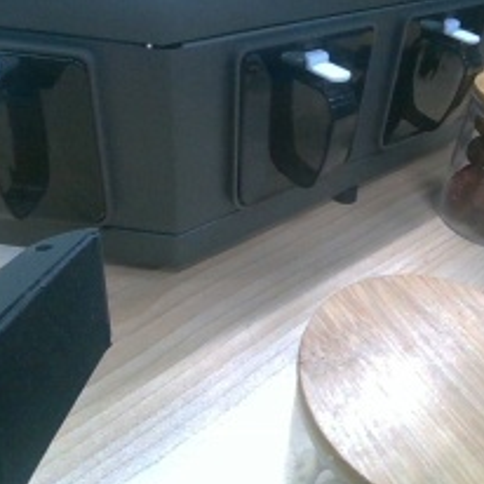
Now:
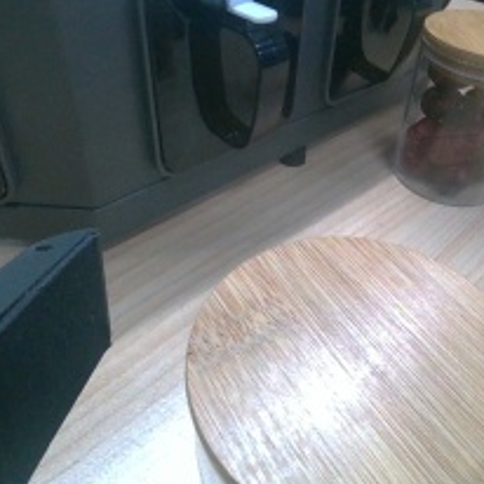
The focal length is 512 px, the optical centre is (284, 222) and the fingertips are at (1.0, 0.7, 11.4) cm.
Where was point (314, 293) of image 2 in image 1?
[396, 320]
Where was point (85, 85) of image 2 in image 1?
[185, 129]
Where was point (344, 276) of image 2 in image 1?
[419, 307]
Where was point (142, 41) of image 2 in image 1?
[234, 93]
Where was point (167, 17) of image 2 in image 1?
[256, 74]
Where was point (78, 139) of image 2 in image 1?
[172, 174]
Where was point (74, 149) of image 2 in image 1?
[167, 181]
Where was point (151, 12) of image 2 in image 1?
[245, 71]
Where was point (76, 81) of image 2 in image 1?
[178, 125]
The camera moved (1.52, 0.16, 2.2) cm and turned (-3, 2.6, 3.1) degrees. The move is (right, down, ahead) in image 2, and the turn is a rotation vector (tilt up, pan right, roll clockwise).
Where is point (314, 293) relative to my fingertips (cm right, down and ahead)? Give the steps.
In image 1: (396, 320)
Lens distortion: small
Without the rotation = (396, 320) rotated by (3, -2.6, -3.1) degrees = (375, 286)
Parallax in x = 375 - 314 = 61 px
Pixels from centre = 375 - 284 = 91 px
Depth = (focal length × move right - pixels from centre × move ahead) / parallax = (512 × 1.52 - 91 × 2.2) / 61 = (778.24 - 200.2) / 61 = 578.04 / 61 = 9.5 cm
Right of the camera = (x - centre x) × depth / focal length = (314 - 284) × 9.5 / 512 = 0.6 cm
Down from the camera = (y - centre y) × depth / focal length = (293 - 222) × 9.5 / 512 = 1.3 cm
From the fingertips = (right, down, depth) - fingertips = (0.6, 1.3, 9.5) - (1.0, 0.7, 11.4) = (-0.4, 0.6, -1.9) cm
Between the fingers? yes
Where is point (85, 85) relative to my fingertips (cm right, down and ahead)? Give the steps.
In image 1: (185, 129)
Lens distortion: small
Without the rotation = (185, 129) rotated by (3, -2.6, -3.1) degrees = (154, 106)
Parallax in x = 154 - 85 = 69 px
Pixels from centre = 154 - 284 = -130 px
Depth = (focal length × move right - pixels from centre × move ahead) / parallax = (512 × 1.52 - (-130) × 2.2) / 69 = (778.24 - (-286)) / 69 = 1064.24 / 69 = 15.4 cm
Right of the camera = (x - centre x) × depth / focal length = (85 - 284) × 15.4 / 512 = -6.0 cm
Down from the camera = (y - centre y) × depth / focal length = (85 - 222) × 15.4 / 512 = -4.1 cm
From the fingertips = (right, down, depth) - fingertips = (-6.0, -4.1, 15.4) - (1.0, 0.7, 11.4) = (-7.0, -4.8, 4.0) cm
Between the fingers? no
